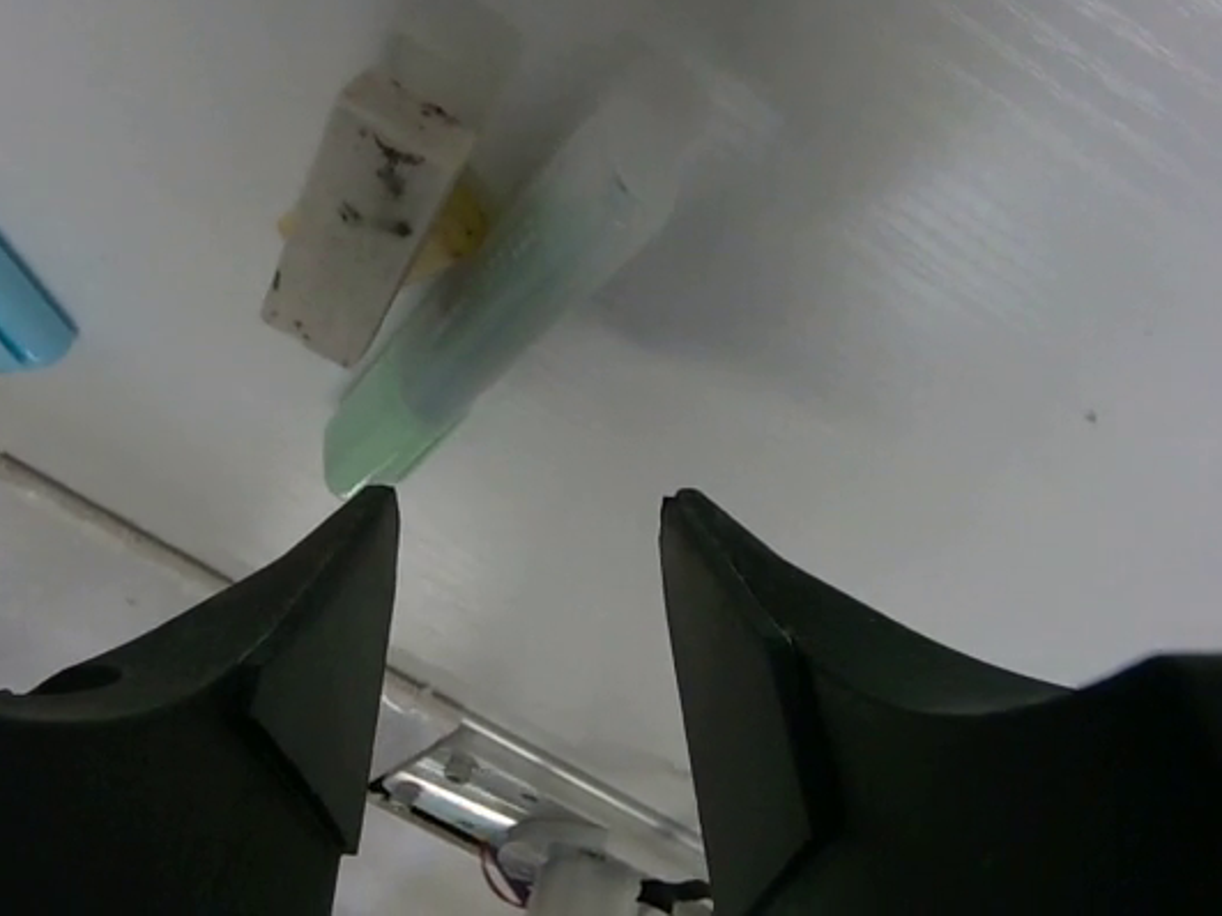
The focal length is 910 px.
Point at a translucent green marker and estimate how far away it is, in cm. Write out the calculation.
Location: (482, 307)
Edge pixels: (481, 248), (561, 318)
Apparent size = √((561 − 481)² + (318 − 248)²) = 106 px
True size ≈ 1.9 cm
Depth = focal length × true size ÷ apparent size = 910 × 1.9 ÷ 106 = 16.3 cm
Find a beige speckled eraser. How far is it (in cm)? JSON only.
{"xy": [367, 217], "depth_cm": 14.4}
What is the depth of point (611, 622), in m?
0.25
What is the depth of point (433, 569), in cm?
26.2
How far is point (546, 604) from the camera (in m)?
0.26
